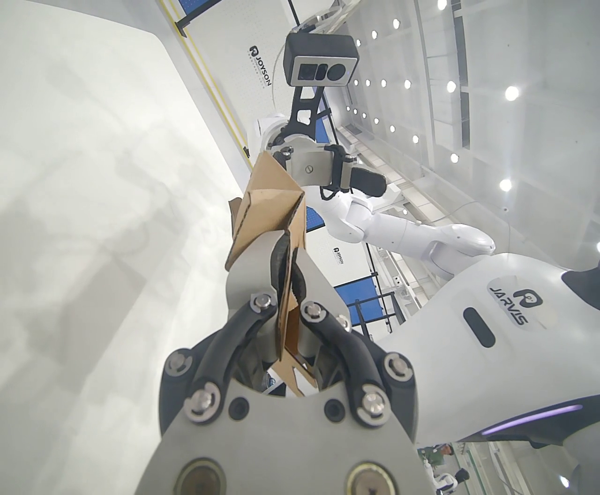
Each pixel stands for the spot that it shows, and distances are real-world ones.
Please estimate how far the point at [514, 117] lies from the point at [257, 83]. Approximately 356 cm
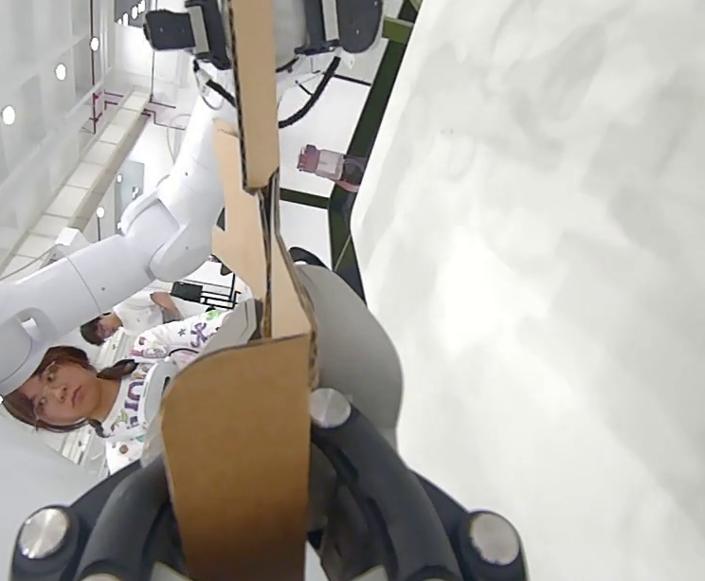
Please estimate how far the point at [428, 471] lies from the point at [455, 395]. Approximately 8 cm
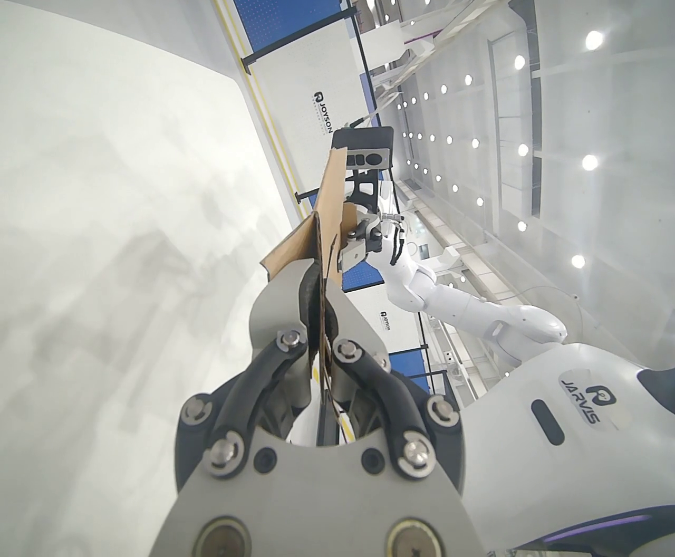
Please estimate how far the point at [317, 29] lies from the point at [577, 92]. Approximately 319 cm
